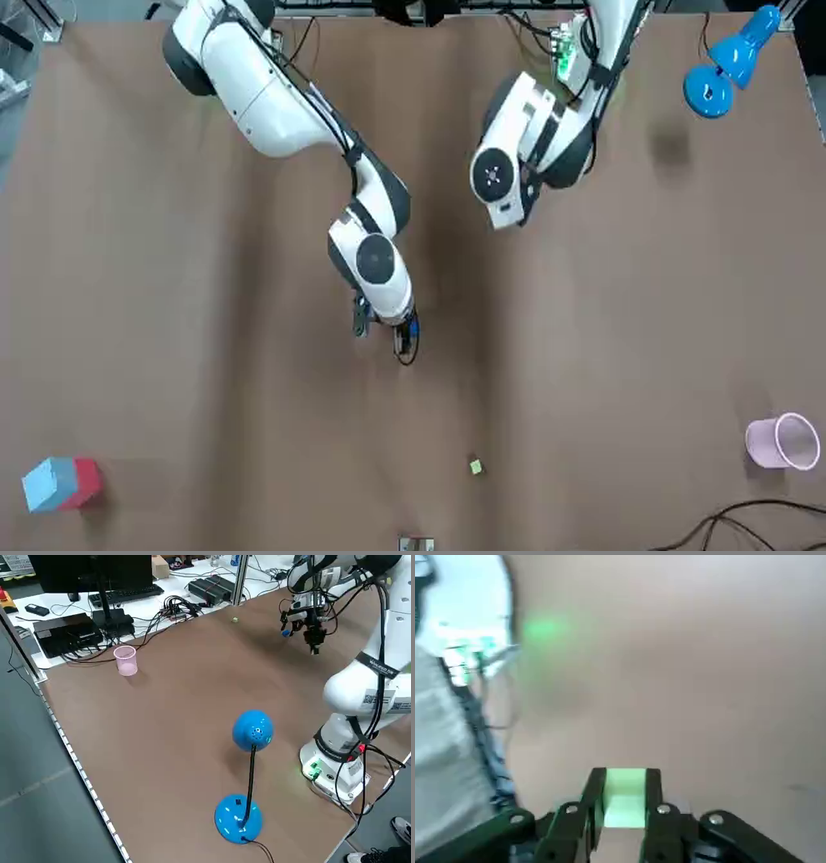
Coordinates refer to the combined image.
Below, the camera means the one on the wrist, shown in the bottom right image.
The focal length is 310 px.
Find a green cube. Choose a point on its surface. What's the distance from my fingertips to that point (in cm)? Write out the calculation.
Where the fingertips would meet: at (627, 784), depth ≈ 15.6 cm
Green cube: at (625, 806), depth ≈ 13.3 cm
Forward = object depth - fingertip depth = 13.3 - 15.6 = -2.3 cm
Right of the fingertips ≈ 0.0 cm
Down from the fingertips ≈ 0.2 cm
Total distance = √(forward² + right² + down²) = √((-2.3)² + 0.0² + 0.2²) = 2.3 cm
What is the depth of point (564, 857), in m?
0.078
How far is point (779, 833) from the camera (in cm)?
27.5
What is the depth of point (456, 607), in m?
0.399
